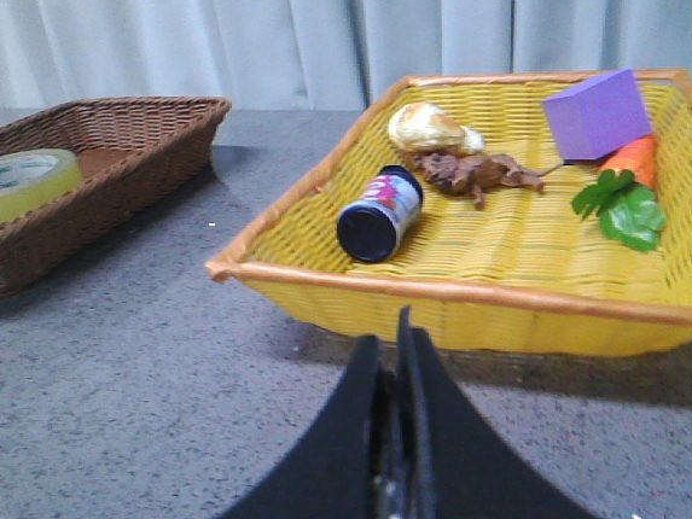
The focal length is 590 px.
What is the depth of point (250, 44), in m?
0.824
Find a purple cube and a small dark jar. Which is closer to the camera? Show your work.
Purple cube: pixel (597, 114), depth ≈ 50.6 cm
Small dark jar: pixel (379, 215), depth ≈ 41.7 cm
Compare the depths: 41.7 < 50.6
Answer: small dark jar
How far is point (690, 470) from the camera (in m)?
0.270
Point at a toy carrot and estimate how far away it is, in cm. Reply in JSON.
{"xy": [628, 175], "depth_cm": 44.0}
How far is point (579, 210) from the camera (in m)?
0.434
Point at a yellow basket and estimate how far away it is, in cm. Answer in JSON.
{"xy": [507, 301], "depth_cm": 28.4}
